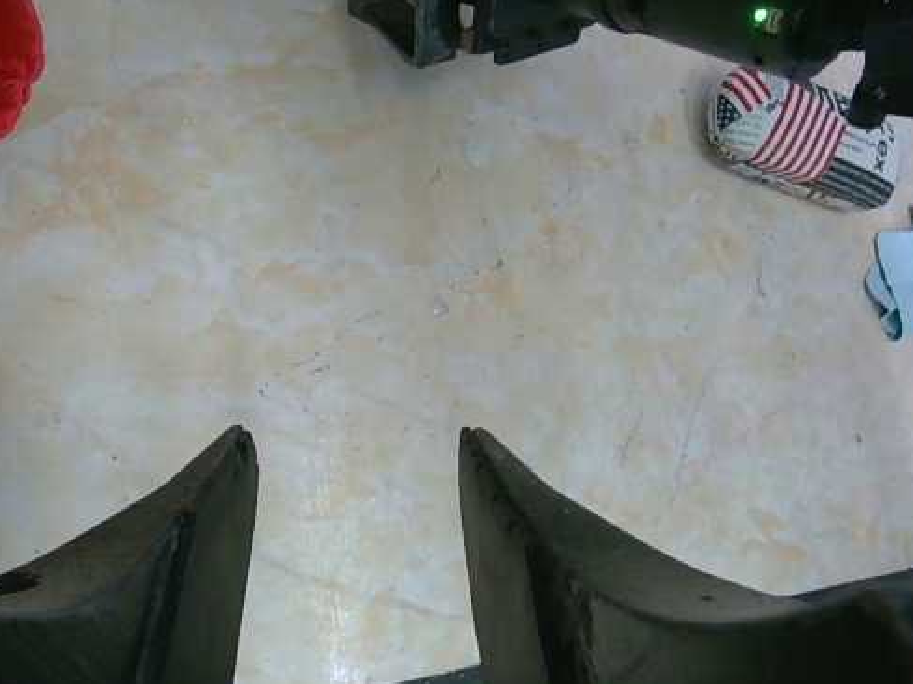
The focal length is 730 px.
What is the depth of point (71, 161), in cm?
28.5
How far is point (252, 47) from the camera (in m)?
0.326
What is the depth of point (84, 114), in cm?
29.0
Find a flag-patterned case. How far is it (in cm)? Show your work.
Position in the image: (803, 138)
Endpoints: (785, 192), (820, 86)
Size in the image = √((820 - 785)² + (192 - 86)²) = 112 px
Real size ≈ 6.4 cm
Distance = focal length × real size / size in the image = 730 × 6.4 / 112 = 41.7 cm
